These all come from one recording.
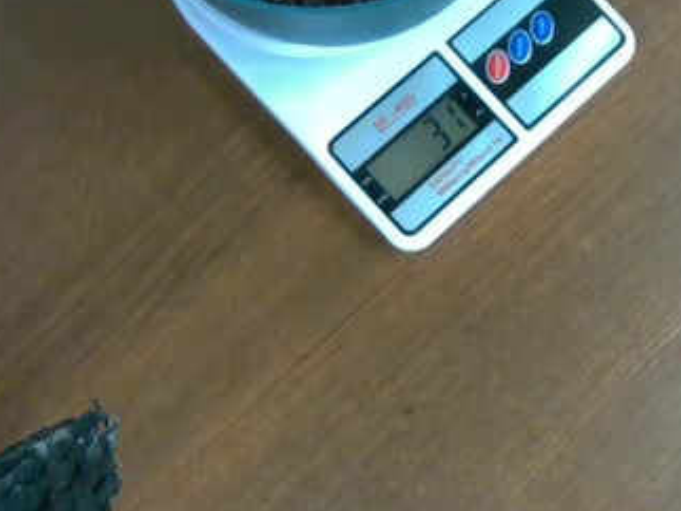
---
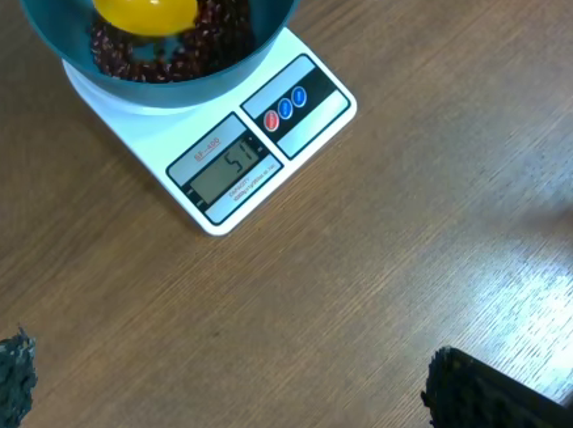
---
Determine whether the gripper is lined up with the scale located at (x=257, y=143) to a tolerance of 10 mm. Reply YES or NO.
NO
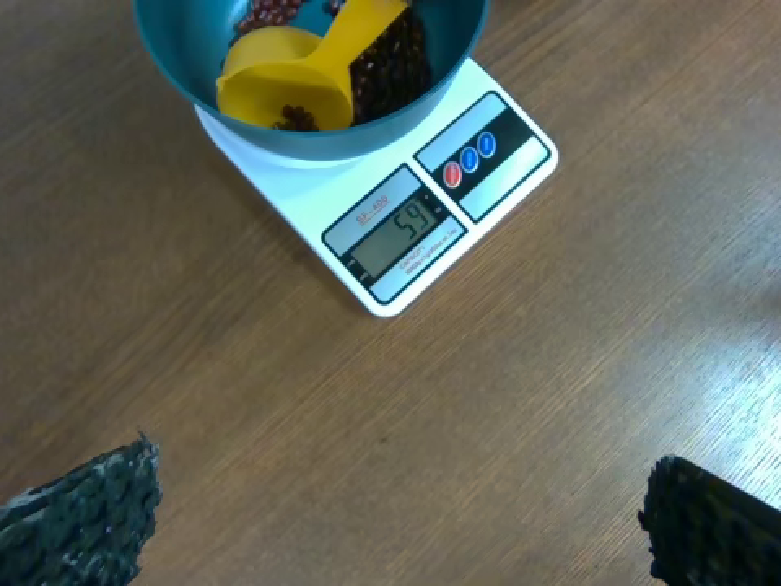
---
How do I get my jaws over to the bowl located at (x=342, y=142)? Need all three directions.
32 mm to the left, 27 mm up and 183 mm forward
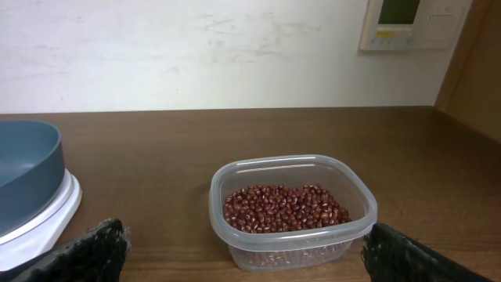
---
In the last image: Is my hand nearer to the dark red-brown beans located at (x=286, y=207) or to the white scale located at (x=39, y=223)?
the dark red-brown beans
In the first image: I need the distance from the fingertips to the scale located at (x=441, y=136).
226 mm
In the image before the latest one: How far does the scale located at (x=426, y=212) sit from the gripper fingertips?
234 mm
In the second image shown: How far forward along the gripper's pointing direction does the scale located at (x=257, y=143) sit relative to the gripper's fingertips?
236 mm
